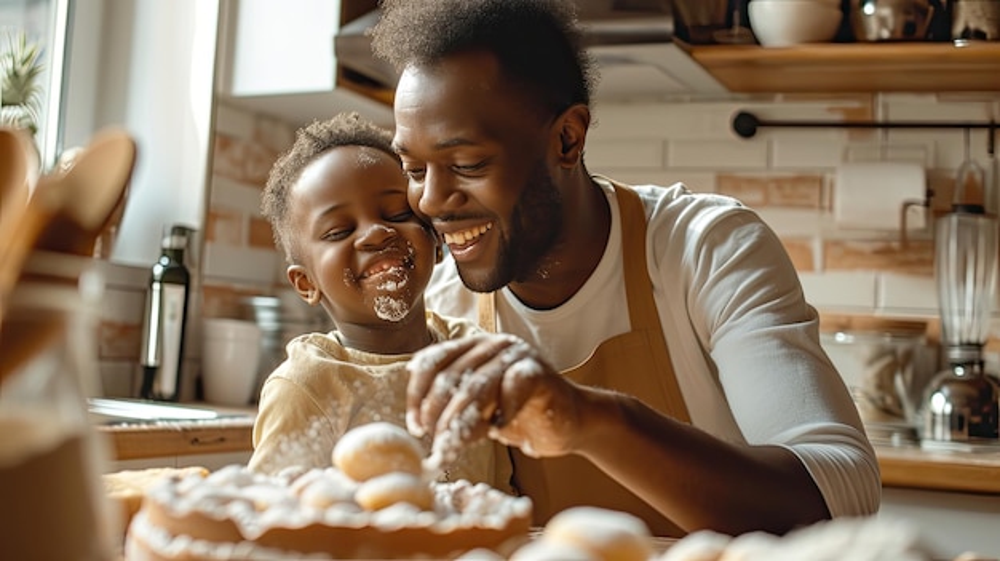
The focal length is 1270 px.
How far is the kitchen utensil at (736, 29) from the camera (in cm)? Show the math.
Edges: (712, 36), (753, 36)
Physical size ≈ 8.4 cm
Size in the image = 753 − 712 = 41 px
Depth = focal length × physical size ÷ size in the image = 1270 × 8.4 ÷ 41 = 260.2 cm
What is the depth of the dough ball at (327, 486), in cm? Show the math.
Edges: (299, 495), (357, 485)
Physical size ≈ 3.2 cm
Size in the image = √((357 − 299)² + (495 − 485)²) = 59 px
Depth = focal length × physical size ÷ size in the image = 1270 × 3.2 ÷ 59 = 68.9 cm
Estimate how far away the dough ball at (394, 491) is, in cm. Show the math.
Edges: (355, 493), (433, 492)
Physical size ≈ 4.3 cm
Size in the image = √((433 − 355)² + (493 − 492)²) = 78 px
Depth = focal length × physical size ÷ size in the image = 1270 × 4.3 ÷ 78 = 70.0 cm
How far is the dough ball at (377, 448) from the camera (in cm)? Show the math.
Edges: (331, 459), (423, 451)
Physical size ≈ 5.5 cm
Size in the image = √((423 − 331)² + (459 − 451)²) = 92 px
Depth = focal length × physical size ÷ size in the image = 1270 × 5.5 ÷ 92 = 75.9 cm
